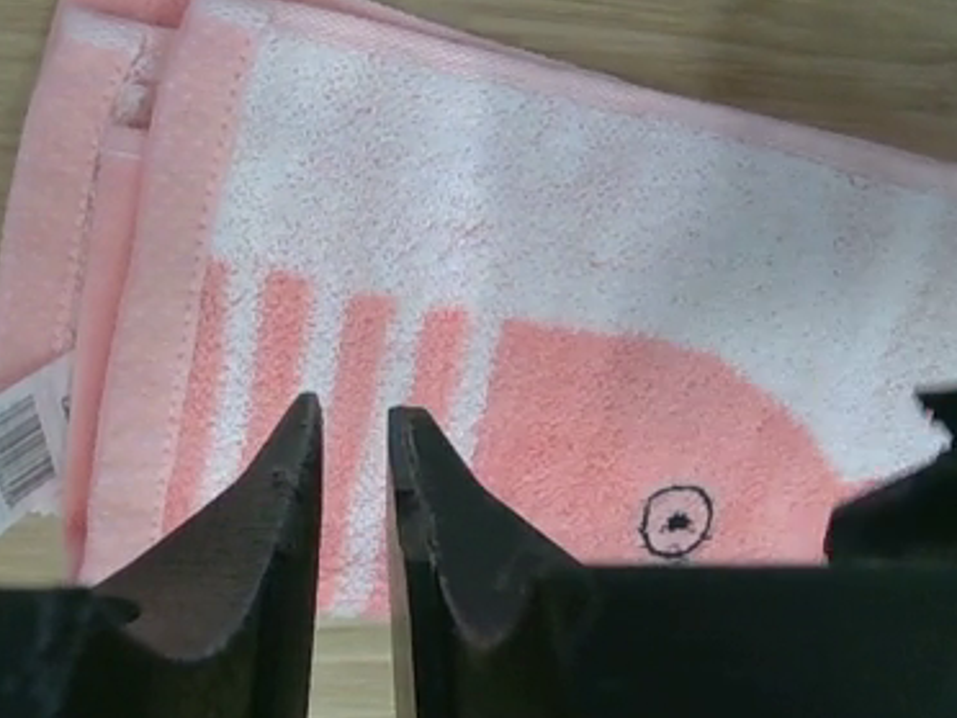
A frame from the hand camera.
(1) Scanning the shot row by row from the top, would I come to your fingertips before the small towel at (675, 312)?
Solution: No.
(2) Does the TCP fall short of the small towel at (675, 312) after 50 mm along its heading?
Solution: Yes
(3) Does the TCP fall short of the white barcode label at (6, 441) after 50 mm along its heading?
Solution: No
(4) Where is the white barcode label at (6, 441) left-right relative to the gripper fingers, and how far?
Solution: For the white barcode label at (6, 441): 0.08 m left.
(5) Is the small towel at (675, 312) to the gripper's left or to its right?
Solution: I'm going with right.
